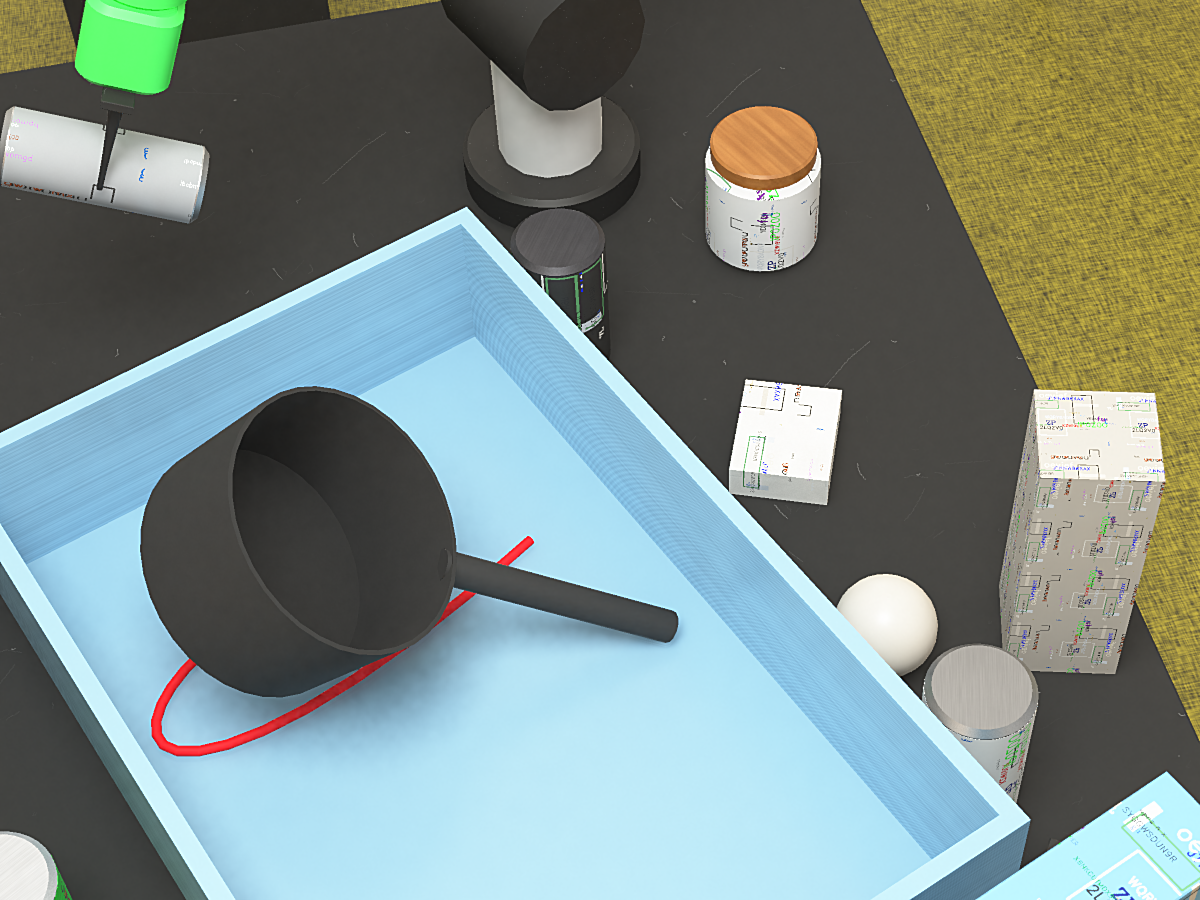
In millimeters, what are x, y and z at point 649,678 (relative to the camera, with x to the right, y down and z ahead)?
(32, 149, 1409)

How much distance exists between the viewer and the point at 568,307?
1509 mm

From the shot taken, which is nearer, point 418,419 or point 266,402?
point 266,402

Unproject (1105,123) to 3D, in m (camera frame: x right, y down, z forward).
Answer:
(0.652, -0.421, 2.787)

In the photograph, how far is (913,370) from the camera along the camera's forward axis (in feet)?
5.162

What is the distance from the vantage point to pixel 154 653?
1.437 metres

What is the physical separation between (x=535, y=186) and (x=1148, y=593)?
0.982m

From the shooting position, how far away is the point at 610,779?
1.362 meters

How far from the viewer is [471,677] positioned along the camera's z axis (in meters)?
1.415

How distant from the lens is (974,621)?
4.696ft

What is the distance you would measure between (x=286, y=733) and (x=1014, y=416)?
559 millimetres

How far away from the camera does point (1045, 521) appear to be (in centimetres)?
128.2

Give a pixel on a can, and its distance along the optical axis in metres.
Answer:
(76, 164), 1.416 metres

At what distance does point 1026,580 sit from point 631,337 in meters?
0.400

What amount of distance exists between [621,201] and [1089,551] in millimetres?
535

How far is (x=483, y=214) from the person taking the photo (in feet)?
5.556

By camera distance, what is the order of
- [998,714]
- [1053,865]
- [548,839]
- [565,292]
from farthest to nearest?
[565,292] → [548,839] → [998,714] → [1053,865]

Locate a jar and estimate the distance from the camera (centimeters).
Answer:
(762, 188), 157.3 centimeters

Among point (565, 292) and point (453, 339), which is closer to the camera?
point (565, 292)
